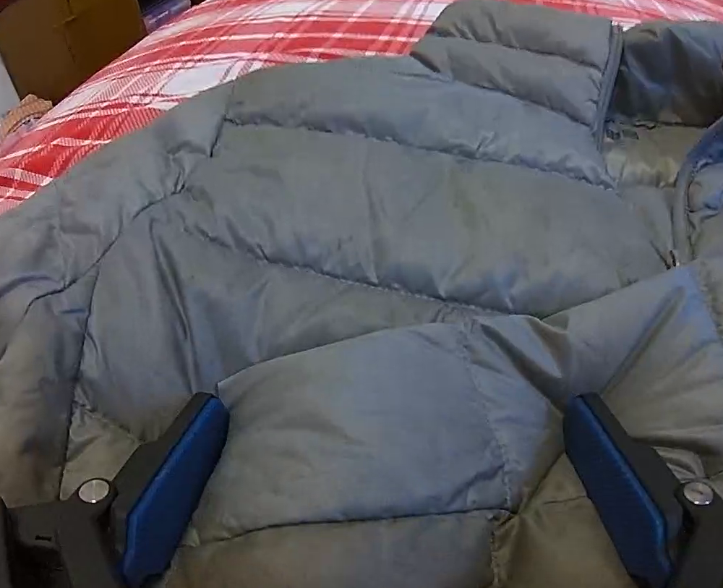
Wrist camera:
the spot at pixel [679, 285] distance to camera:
9.8 centimeters
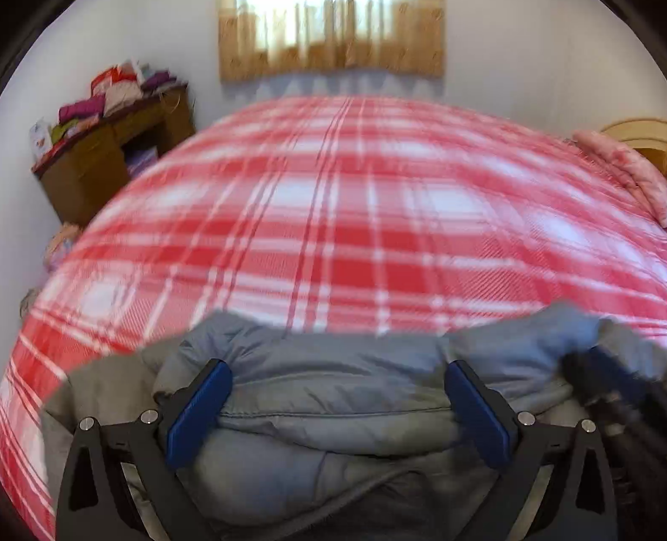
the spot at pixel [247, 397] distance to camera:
9.6 centimeters
